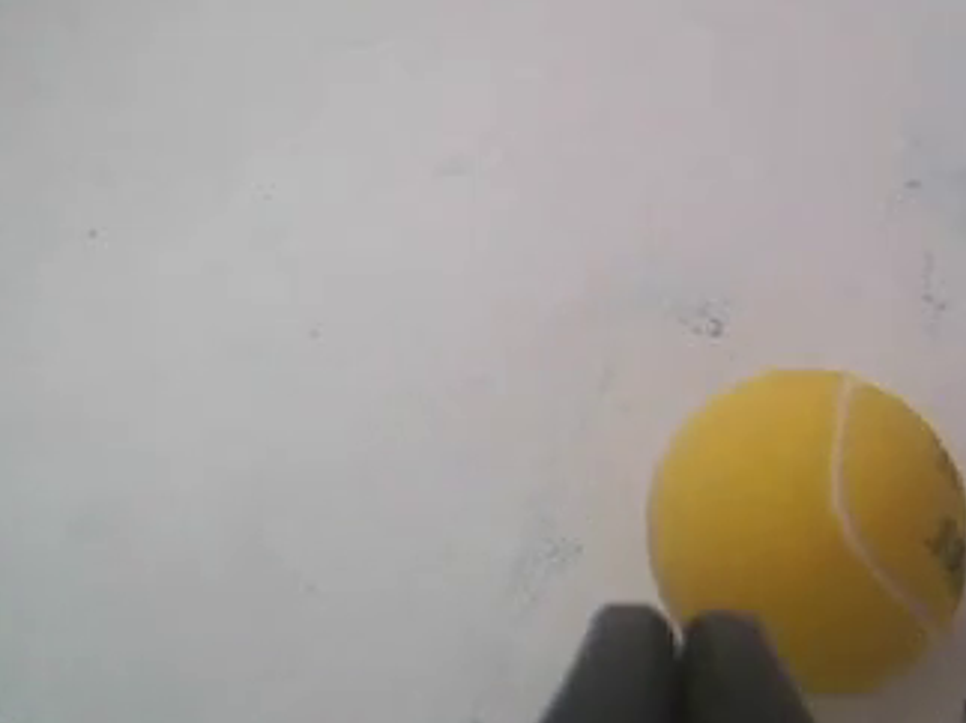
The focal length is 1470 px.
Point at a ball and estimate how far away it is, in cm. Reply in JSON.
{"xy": [808, 524], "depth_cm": 25.1}
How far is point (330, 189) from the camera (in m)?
0.337
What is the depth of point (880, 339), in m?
0.321
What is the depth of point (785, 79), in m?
0.345
